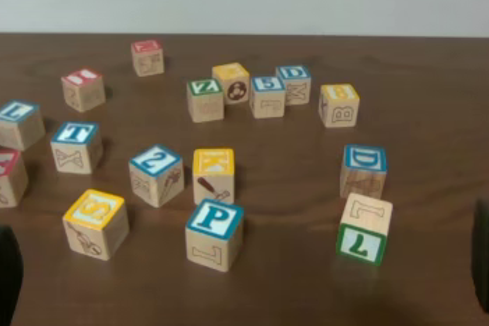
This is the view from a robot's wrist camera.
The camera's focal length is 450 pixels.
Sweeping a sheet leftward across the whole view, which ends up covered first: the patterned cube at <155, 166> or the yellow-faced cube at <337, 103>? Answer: the yellow-faced cube
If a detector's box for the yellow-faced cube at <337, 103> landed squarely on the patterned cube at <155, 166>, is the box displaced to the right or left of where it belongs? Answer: left
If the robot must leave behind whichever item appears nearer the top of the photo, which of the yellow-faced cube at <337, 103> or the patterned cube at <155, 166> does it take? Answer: the patterned cube
